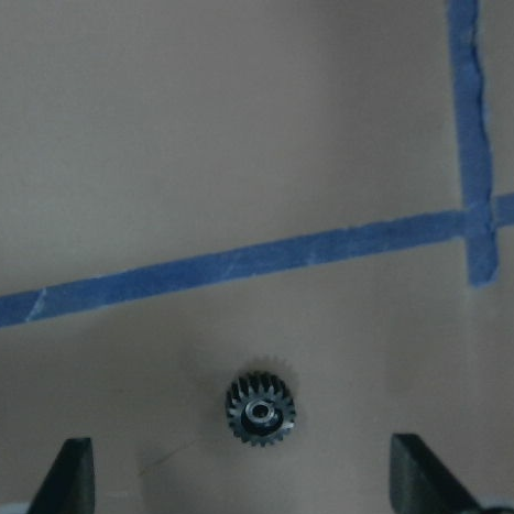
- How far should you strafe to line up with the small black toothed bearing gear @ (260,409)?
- 0.008 m right
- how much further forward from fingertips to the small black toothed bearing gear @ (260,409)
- 0.008 m
